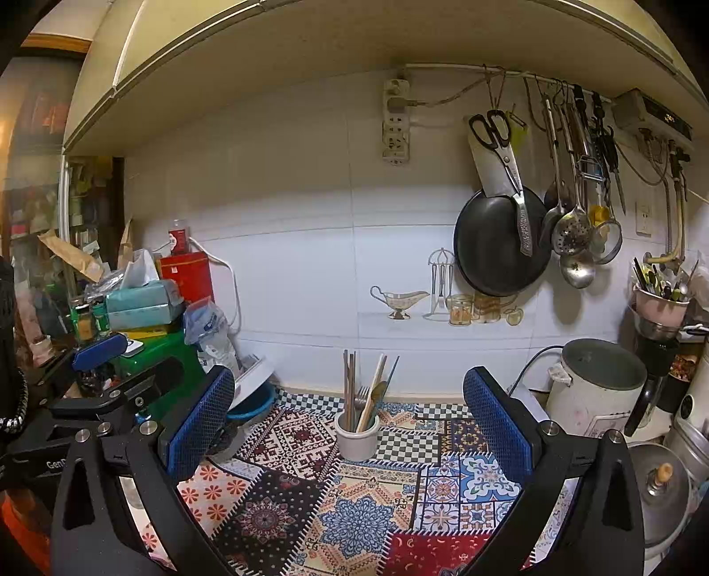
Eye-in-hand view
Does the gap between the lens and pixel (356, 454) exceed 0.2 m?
Yes.
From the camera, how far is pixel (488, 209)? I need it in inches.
~17.3 in.
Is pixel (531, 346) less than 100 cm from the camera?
Yes.
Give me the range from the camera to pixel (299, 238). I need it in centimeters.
~62.1 cm.
